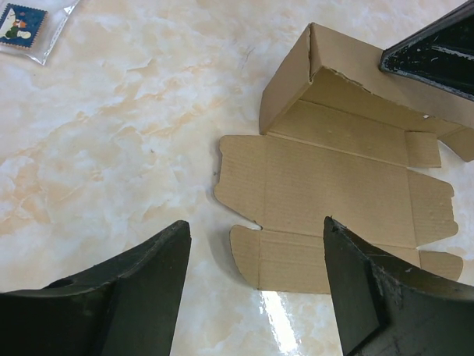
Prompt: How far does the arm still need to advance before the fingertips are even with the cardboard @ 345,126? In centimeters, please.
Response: Close to 17.9 cm.

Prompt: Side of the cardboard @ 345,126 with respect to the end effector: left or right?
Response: Confirmed: right.

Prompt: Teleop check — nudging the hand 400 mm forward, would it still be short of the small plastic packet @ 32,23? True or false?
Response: False.

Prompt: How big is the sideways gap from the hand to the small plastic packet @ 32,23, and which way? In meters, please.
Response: 0.175 m to the left or so.

